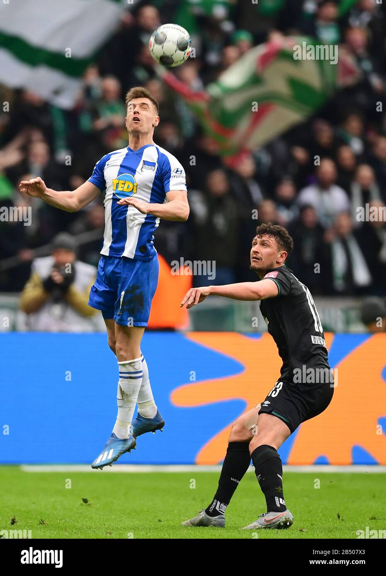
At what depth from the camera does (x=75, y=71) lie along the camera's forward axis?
12672 millimetres

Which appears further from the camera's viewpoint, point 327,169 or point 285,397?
point 327,169

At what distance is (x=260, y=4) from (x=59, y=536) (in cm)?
975

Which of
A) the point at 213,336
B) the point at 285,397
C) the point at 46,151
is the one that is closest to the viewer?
the point at 285,397

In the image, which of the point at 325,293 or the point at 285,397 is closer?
the point at 285,397

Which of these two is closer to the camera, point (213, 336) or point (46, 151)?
point (213, 336)

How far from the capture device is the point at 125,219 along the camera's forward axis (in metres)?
6.35

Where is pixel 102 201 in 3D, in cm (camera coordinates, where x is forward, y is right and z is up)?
(1191, -125, 119)

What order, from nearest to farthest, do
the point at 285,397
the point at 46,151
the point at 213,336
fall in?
1. the point at 285,397
2. the point at 213,336
3. the point at 46,151

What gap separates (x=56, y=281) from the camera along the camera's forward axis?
9.34 meters

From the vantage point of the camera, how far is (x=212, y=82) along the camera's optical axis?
495 inches

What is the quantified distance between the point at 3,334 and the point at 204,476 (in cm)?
259

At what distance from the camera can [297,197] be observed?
1204 centimetres

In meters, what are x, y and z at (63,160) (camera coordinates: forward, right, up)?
(11.58, -1.74, 1.71)

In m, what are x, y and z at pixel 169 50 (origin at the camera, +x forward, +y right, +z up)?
(6.53, -0.18, 1.80)

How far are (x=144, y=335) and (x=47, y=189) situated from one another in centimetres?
315

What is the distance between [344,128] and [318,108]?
0.51 meters

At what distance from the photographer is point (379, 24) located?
13211 millimetres

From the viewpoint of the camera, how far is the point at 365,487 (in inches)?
324

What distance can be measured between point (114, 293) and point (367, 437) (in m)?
3.79

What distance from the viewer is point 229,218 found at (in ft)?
37.0

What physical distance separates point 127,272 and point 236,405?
10.4 feet

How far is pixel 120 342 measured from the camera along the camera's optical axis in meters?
6.43
